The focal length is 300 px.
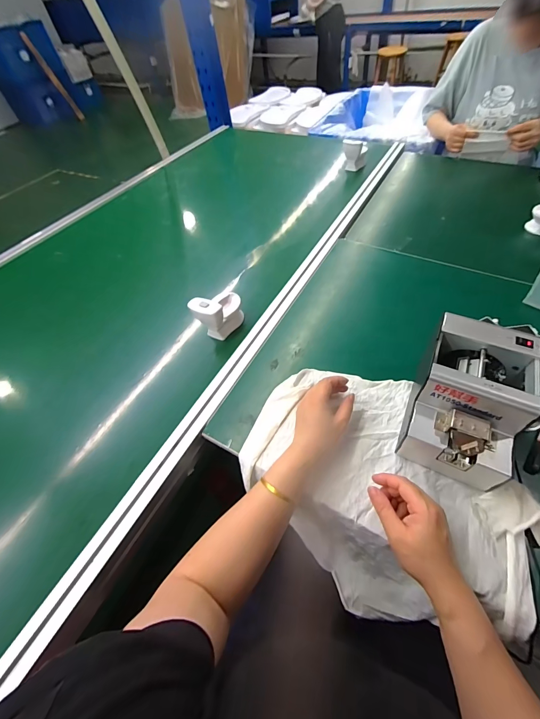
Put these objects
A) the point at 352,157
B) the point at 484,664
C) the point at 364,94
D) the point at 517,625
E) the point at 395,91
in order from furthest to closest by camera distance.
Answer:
the point at 364,94
the point at 395,91
the point at 352,157
the point at 517,625
the point at 484,664

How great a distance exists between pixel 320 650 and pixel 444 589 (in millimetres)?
432

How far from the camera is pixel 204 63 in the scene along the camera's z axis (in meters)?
1.401

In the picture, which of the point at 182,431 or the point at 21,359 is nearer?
the point at 182,431

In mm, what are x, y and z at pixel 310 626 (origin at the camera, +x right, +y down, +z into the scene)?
(84, 510, 628)

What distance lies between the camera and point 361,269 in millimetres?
750

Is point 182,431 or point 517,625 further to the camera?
point 182,431

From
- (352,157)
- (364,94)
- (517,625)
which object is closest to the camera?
(517,625)

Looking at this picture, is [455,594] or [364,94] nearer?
[455,594]

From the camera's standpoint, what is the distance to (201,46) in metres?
1.363

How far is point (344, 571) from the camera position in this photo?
0.515 m

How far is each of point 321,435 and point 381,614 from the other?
11.48 inches

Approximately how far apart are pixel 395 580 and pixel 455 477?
0.178 m

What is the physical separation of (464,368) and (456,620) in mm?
279

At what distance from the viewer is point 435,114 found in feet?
3.214

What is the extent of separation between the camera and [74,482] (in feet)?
3.949

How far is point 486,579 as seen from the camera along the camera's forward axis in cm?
37.0

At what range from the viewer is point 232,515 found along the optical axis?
16.44 inches

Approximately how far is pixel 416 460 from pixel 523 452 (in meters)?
0.160

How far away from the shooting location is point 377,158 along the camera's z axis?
38.89 inches

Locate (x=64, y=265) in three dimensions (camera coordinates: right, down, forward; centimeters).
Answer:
(-65.7, -31.2, 100.1)

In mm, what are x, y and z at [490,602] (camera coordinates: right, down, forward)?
(261, 282, 365)

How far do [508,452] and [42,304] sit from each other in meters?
1.215
